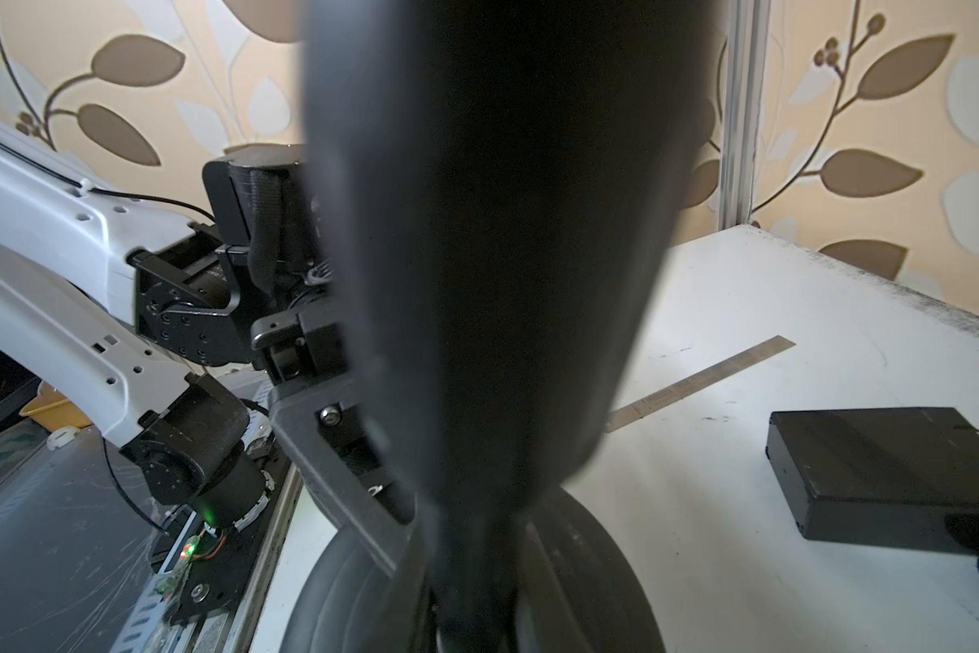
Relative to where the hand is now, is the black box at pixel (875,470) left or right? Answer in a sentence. To reach the black box at pixel (875,470), the hand has to go right.
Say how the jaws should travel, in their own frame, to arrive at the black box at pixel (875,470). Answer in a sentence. The fingertips will meet the black box at pixel (875,470) after a gripper-frame move of 25.4 cm to the right, 9.2 cm down and 10.4 cm forward.
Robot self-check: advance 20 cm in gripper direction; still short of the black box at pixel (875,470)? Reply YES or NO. NO.
